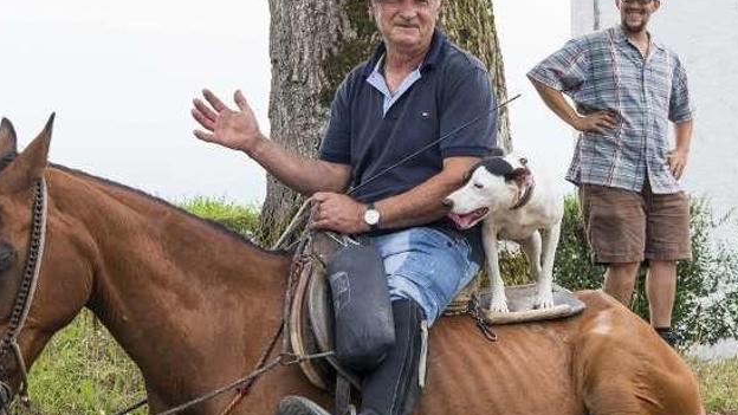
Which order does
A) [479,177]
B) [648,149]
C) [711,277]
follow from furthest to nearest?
1. [711,277]
2. [648,149]
3. [479,177]

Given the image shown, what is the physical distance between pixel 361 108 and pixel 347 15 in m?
1.73

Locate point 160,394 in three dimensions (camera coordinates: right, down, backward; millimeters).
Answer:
(-712, 638, -4247)

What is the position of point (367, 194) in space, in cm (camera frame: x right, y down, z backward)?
(-1, -5, -468)

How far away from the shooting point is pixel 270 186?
6823 millimetres

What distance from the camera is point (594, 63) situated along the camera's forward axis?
728 cm

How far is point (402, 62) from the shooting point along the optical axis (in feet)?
15.4

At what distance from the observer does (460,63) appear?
4.57 meters

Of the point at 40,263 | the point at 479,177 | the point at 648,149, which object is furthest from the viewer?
the point at 648,149

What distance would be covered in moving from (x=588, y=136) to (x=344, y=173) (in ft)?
9.01

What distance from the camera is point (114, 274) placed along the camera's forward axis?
406 centimetres

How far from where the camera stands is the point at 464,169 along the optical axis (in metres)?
4.44

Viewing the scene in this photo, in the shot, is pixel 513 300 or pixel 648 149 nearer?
pixel 513 300

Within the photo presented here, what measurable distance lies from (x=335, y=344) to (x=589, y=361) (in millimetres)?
1118

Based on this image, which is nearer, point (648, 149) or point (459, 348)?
point (459, 348)

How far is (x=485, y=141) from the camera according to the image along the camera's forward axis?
4.53 metres

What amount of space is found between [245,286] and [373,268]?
0.47 meters

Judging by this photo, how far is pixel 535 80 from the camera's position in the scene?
7238mm

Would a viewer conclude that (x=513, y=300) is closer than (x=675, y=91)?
Yes

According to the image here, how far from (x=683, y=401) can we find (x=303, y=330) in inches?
63.6

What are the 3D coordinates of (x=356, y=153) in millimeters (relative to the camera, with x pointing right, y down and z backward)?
(-48, -211, -4789)

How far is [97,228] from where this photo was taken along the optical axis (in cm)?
400

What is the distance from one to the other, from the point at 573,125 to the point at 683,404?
2.64 metres
